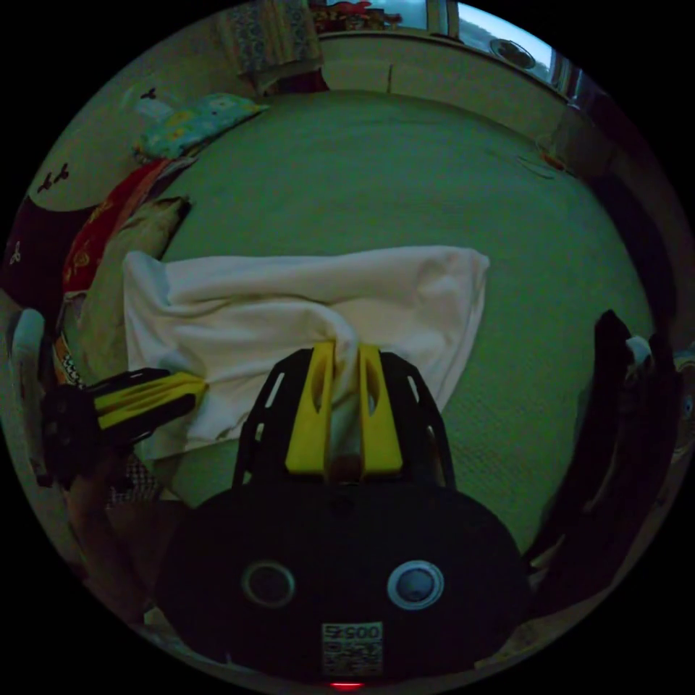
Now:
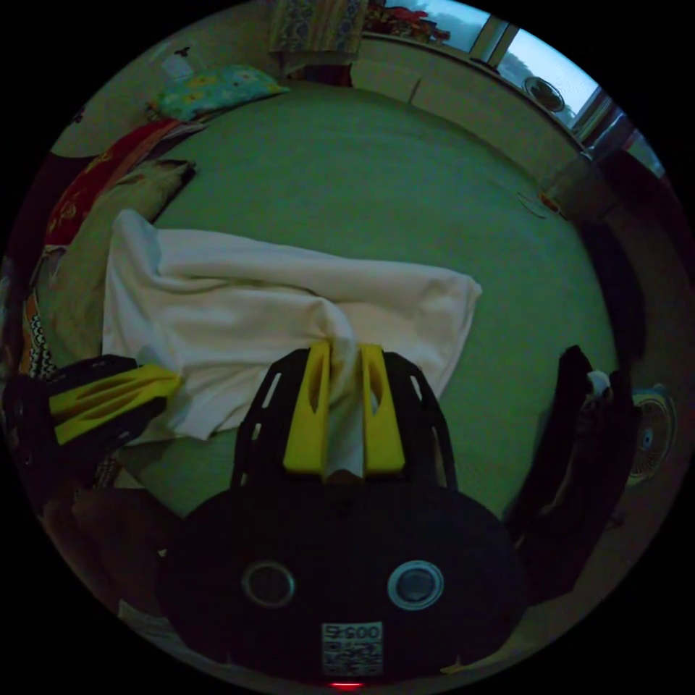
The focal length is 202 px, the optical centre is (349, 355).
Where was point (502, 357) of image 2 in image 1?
[523, 333]
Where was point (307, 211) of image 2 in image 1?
[293, 218]
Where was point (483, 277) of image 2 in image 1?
[489, 248]
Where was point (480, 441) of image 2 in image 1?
[506, 432]
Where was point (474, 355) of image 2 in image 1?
[489, 335]
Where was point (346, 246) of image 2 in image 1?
[335, 244]
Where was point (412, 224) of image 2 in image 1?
[401, 207]
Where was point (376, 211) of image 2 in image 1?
[362, 203]
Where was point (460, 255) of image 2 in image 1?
[459, 229]
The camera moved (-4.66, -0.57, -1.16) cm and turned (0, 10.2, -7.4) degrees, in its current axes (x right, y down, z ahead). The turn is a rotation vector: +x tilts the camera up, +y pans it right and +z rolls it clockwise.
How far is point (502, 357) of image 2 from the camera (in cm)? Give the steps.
Same point in image 1: (523, 333)
Lens distortion: too large to triangulate
Estimated depth ≈ 29.6 cm
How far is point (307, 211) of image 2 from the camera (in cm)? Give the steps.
Same point in image 1: (293, 218)
Lens distortion: too large to triangulate
Estimated depth ≈ 29.9 cm
